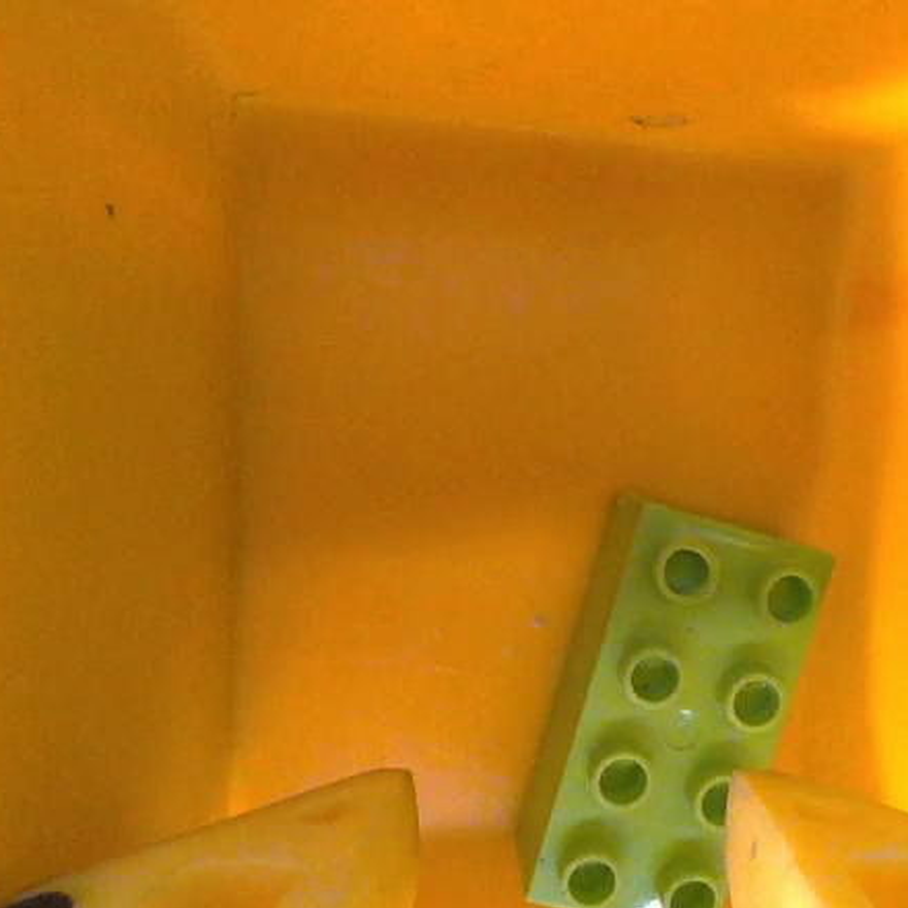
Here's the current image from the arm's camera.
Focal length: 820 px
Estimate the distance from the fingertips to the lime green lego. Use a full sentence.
The lime green lego sits 3.2 centimeters from the gripper's fingertips.
